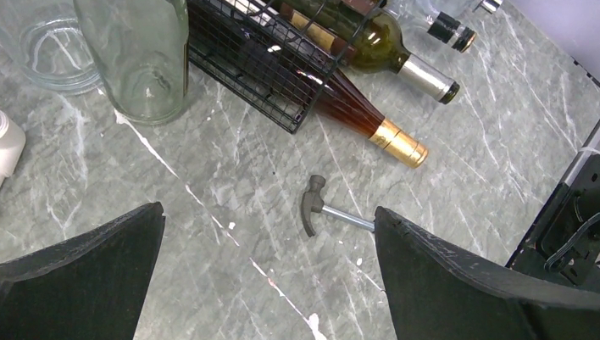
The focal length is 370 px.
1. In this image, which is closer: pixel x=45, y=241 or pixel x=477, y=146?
Pixel x=45, y=241.
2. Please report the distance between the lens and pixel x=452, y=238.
0.441 m.
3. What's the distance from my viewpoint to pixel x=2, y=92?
0.351 m.
